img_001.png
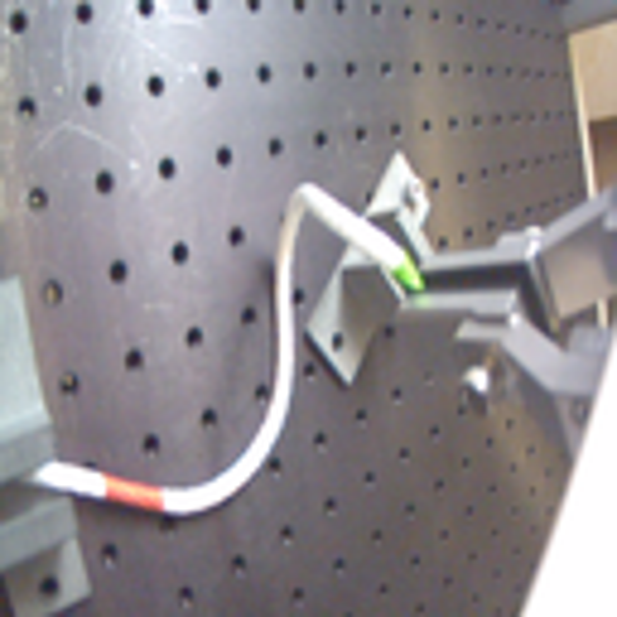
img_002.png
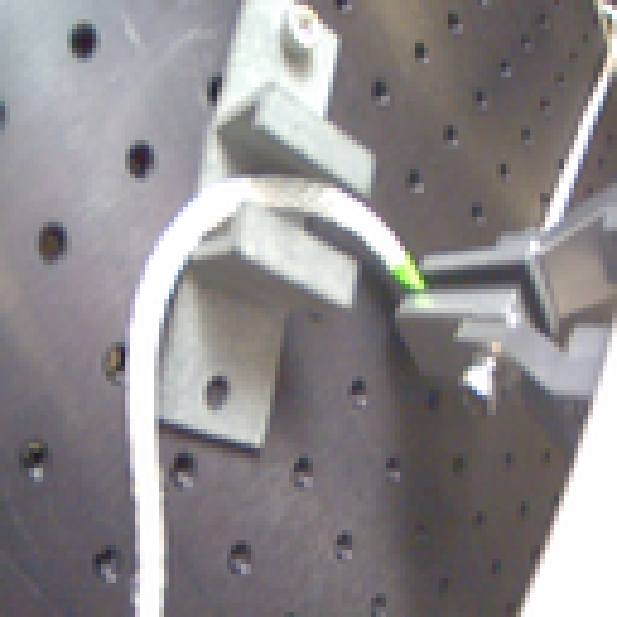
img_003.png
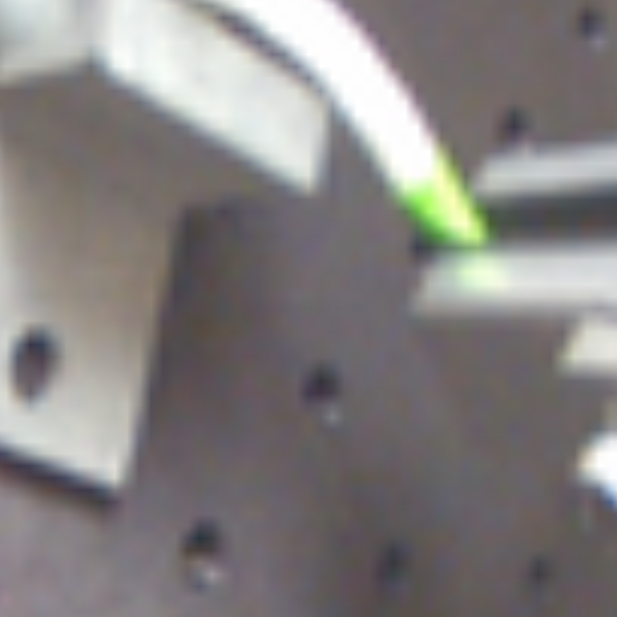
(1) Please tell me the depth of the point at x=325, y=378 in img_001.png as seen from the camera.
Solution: around 22.8 cm
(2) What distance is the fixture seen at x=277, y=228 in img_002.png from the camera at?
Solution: around 9.8 cm
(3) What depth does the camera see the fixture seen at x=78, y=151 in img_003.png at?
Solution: around 14.1 cm
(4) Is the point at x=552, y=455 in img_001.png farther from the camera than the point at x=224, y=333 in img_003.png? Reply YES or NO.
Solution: YES
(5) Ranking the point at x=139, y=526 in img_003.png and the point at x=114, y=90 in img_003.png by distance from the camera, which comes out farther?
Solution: the point at x=139, y=526 in img_003.png
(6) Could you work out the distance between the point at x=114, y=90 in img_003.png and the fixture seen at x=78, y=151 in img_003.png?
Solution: around 2.1 cm
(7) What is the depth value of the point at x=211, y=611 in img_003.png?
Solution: around 16.3 cm
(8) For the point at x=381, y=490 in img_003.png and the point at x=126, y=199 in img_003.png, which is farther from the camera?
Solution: the point at x=381, y=490 in img_003.png
